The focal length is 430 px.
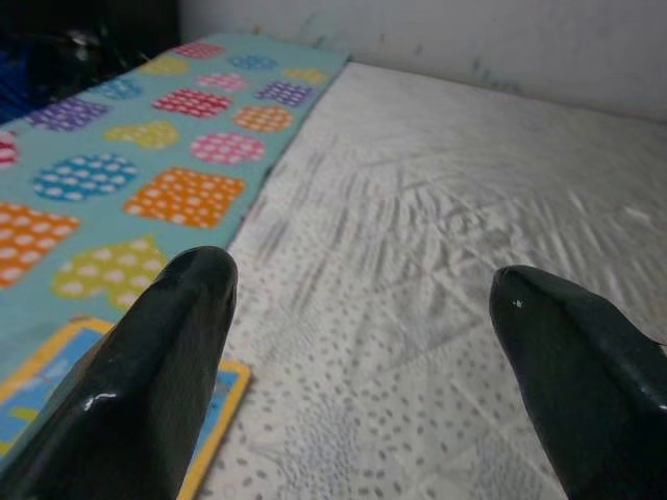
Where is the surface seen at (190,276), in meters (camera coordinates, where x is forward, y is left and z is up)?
(0.082, 0.029, -0.005)

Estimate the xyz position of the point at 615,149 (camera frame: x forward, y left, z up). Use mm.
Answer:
(1043, -683, 253)

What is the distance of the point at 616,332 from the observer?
0.068 meters

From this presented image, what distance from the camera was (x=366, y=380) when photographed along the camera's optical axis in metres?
0.415

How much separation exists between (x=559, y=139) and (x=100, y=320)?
3.457ft

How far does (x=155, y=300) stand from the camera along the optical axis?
73 millimetres

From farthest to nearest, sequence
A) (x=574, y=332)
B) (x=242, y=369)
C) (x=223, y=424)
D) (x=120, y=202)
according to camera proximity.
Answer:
1. (x=120, y=202)
2. (x=242, y=369)
3. (x=223, y=424)
4. (x=574, y=332)

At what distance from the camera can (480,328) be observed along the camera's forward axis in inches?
19.39

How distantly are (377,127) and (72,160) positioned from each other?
0.585 meters

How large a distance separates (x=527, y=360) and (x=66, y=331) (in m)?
0.438

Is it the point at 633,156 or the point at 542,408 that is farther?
the point at 633,156

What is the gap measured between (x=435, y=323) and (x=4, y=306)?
453 mm

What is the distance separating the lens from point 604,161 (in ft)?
3.155

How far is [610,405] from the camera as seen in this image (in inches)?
2.47

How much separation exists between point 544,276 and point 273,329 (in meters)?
0.387

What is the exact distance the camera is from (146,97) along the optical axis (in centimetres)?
87.7

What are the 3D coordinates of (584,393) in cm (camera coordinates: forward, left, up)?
(6.8, -4.0, -2.3)

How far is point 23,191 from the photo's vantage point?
577mm

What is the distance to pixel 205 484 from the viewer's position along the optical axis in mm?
325

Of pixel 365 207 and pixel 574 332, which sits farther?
pixel 365 207

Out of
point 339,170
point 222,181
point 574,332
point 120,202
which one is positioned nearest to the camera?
point 574,332

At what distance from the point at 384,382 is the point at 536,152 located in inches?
29.56
